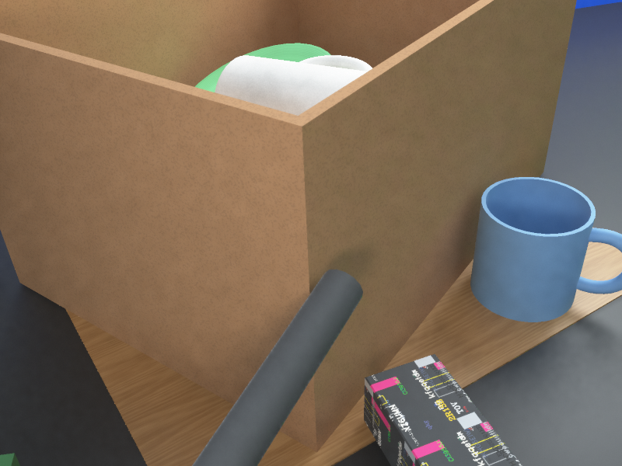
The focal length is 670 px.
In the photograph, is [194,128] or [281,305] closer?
[194,128]

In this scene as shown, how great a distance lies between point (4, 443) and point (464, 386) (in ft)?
0.984

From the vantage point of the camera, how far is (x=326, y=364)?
1.245ft

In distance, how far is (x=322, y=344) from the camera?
0.984 ft

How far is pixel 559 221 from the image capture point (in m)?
0.518

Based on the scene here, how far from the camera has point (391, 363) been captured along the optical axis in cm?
46.6

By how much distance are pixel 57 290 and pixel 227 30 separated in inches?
11.88

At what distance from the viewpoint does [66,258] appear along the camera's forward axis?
0.479 metres

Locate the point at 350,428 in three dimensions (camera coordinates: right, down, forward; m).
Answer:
(0.025, 0.124, 0.422)

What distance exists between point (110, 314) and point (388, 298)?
203mm

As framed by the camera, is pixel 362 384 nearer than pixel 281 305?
No

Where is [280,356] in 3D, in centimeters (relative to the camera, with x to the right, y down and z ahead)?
(-1.3, 5.4, 29.1)

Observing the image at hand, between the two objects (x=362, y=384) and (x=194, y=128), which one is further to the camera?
(x=362, y=384)

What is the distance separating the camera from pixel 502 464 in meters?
0.351

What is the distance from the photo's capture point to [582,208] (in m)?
0.490

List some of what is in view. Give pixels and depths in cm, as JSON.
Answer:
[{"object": "mug", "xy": [532, 260], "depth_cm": 46.3}]

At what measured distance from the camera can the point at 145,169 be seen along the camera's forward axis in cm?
36.5
